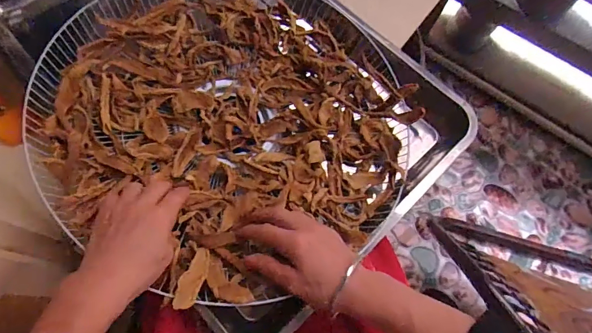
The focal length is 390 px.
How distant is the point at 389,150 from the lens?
486 mm

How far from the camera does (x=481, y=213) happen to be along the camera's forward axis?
0.959 meters

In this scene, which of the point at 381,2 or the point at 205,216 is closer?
the point at 205,216

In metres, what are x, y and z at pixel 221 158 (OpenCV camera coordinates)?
(-0.091, -0.010, 0.464)

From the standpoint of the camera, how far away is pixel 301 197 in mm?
456

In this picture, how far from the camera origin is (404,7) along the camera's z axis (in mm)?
1043

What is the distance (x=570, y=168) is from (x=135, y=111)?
102.9 centimetres

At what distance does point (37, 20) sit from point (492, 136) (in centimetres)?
102.4

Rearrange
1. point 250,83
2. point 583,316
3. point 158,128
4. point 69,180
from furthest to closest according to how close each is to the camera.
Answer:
1. point 583,316
2. point 250,83
3. point 158,128
4. point 69,180

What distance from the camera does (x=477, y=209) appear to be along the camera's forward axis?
960mm

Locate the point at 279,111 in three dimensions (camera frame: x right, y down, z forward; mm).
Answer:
(-24, -72, 510)

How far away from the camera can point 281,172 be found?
47.2cm

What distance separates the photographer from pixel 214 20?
522 millimetres

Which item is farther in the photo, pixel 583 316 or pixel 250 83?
pixel 583 316

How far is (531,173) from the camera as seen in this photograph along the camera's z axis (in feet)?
3.345

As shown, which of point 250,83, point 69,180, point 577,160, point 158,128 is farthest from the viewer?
point 577,160

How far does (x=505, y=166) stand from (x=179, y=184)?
2.860 feet

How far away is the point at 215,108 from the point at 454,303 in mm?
704

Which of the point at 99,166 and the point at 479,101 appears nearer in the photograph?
the point at 99,166

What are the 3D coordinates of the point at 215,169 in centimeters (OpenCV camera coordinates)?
(-9.7, 0.3, 45.9)

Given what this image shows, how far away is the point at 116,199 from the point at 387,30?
96.7cm

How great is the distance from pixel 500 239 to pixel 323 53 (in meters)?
0.650

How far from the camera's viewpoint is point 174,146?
443 mm
